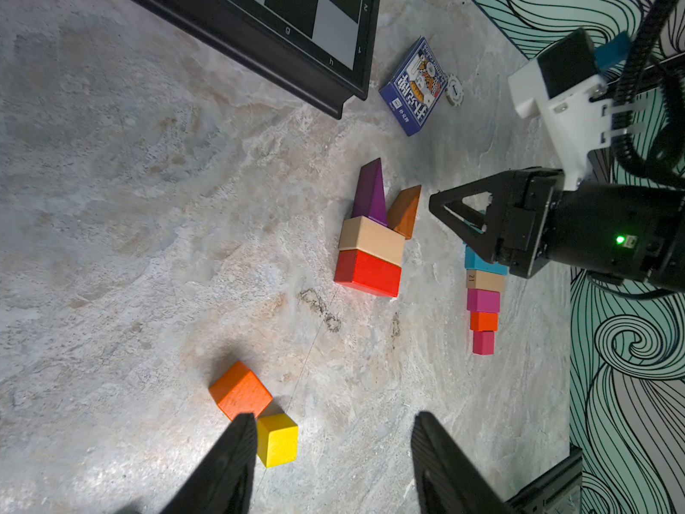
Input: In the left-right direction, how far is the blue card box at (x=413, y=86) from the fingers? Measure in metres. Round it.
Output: right by 0.09 m
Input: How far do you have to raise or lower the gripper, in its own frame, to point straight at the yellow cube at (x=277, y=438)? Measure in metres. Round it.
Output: down by 0.12 m
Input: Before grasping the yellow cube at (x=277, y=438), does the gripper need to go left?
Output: yes
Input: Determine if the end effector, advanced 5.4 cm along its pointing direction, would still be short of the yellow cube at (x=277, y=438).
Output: yes
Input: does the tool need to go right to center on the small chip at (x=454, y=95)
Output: yes
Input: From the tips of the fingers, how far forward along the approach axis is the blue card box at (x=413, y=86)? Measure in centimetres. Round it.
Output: approx. 30 cm
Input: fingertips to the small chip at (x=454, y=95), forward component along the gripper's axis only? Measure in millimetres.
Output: approx. 377 mm
